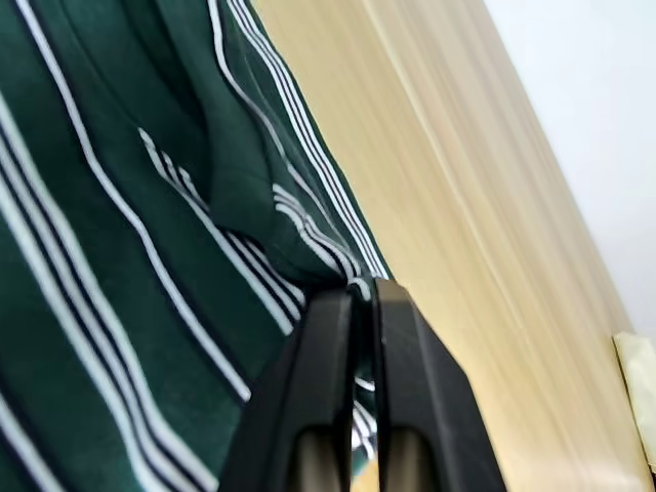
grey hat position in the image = Not visible
depth at the cloth located at (154,206) (inches) = 4
